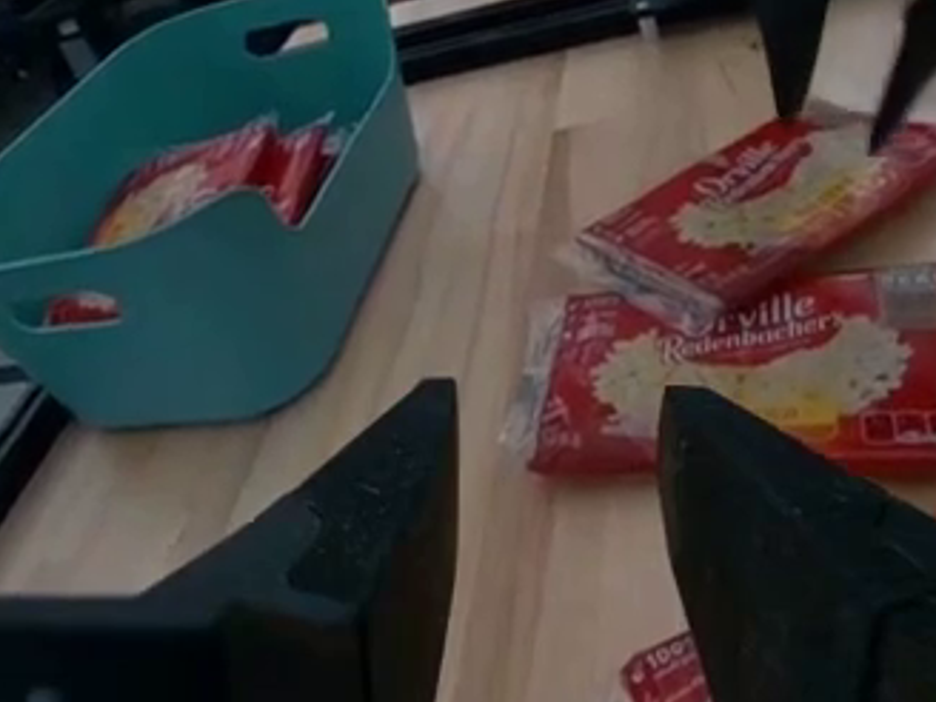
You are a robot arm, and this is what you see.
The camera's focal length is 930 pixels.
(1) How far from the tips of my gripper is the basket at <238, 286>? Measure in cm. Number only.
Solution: 30.4
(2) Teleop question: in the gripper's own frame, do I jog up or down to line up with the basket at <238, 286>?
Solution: down
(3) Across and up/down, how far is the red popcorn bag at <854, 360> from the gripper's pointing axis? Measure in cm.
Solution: 12.2 right, 9.0 down
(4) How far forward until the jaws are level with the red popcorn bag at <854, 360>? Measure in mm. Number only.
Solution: 207
